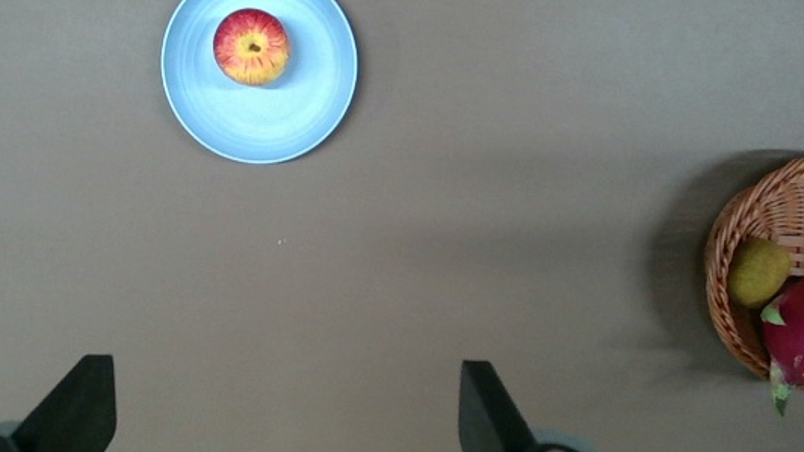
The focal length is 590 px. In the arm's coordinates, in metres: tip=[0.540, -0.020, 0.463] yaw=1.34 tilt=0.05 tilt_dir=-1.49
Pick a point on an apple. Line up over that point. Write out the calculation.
Apple: pixel (251, 44)
Spot straight below the gripper: (336, 185)
Offset right in the picture: about -0.076 m
Offset up in the picture: about 0.142 m
Picture right, in the arm's axes = (cos(yaw), sin(yaw)) = (cos(1.34), sin(1.34)) = (0.229, 0.973)
Picture up, in the arm's axes = (-sin(yaw), cos(yaw)) = (-0.973, 0.229)
Move = offset right * picture right + offset up * picture up = -0.076 * (0.229, 0.973) + 0.142 * (-0.973, 0.229) = (-0.156, -0.041) m
New position = tip + move = (0.540, -0.020) + (-0.156, -0.041) = (0.384, -0.061) m
Length of the move = sqrt((-0.156)^2 + (-0.041)^2) = 0.161 m
Lined up to begin with (within 0.02 m)? 0.161 >= 0.02, so no
